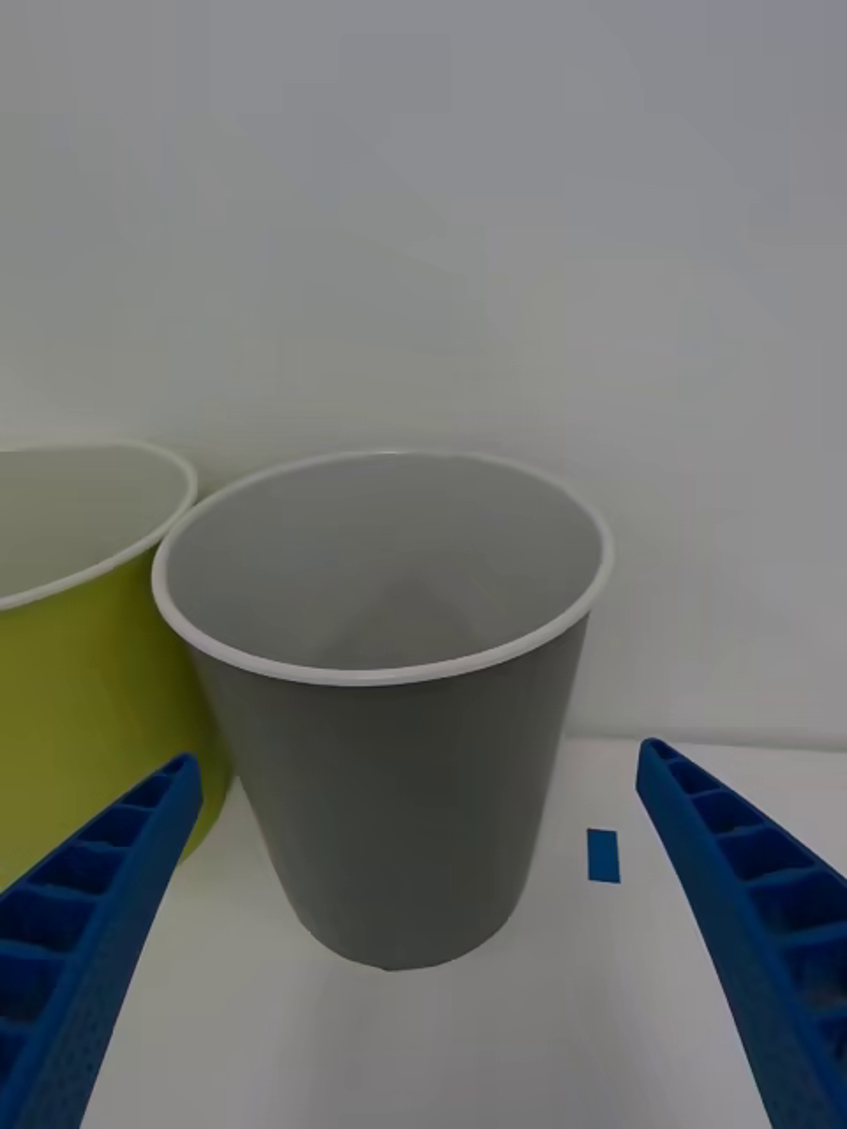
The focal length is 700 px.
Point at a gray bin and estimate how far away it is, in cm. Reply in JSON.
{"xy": [397, 777], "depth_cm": 27.5}
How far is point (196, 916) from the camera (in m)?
0.406
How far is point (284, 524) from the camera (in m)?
0.392
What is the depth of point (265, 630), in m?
0.389
